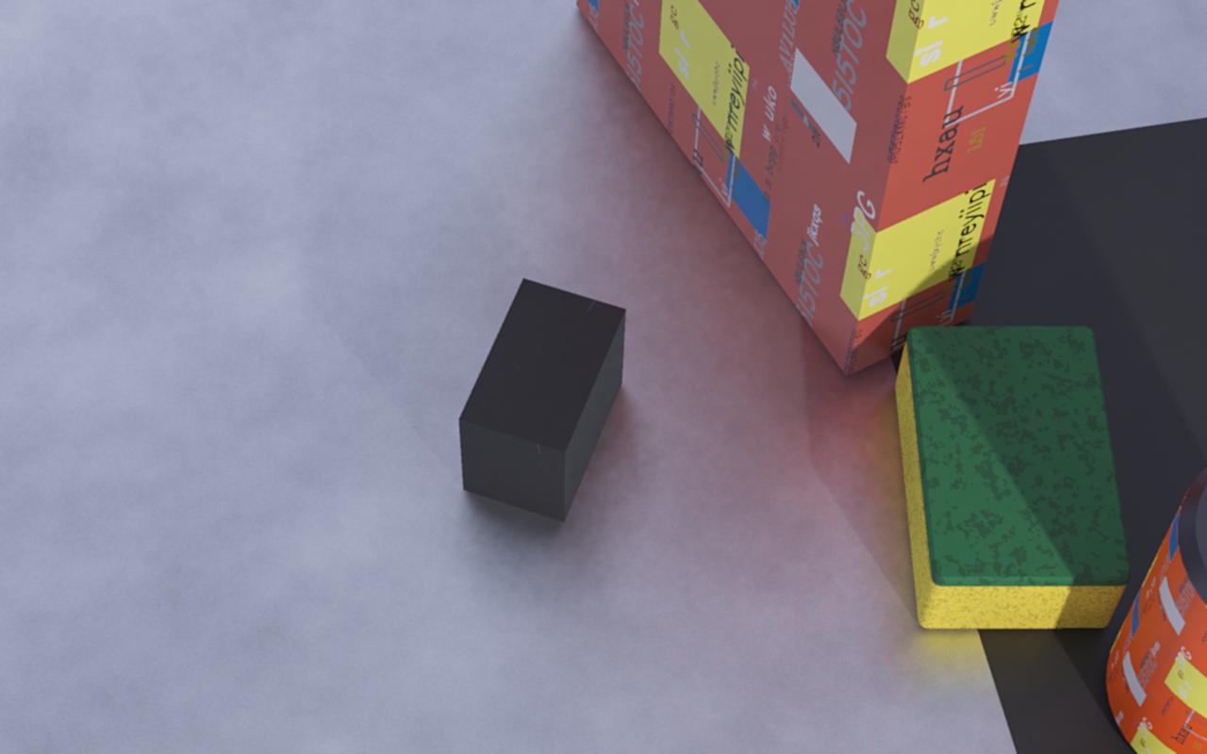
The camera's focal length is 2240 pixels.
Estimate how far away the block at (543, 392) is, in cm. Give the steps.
True size ≈ 7.7 cm
Edge pixels: (498, 501), (583, 296)
Apparent size = √((583 - 498)² + (501 - 296)²) = 222 px
Depth = focal length · true size / apparent size = 2240 · 7.7 / 222 = 77.7 cm
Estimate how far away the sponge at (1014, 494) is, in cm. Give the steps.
True size ≈ 10.5 cm
Edge pixels: (998, 326), (1027, 626)
Apparent size = √((1027 - 998)² + (626 - 326)²) = 301 px
Depth = focal length · true size / apparent size = 2240 · 10.5 / 301 = 78.1 cm
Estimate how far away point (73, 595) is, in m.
0.76
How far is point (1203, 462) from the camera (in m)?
0.80
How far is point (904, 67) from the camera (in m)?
0.67
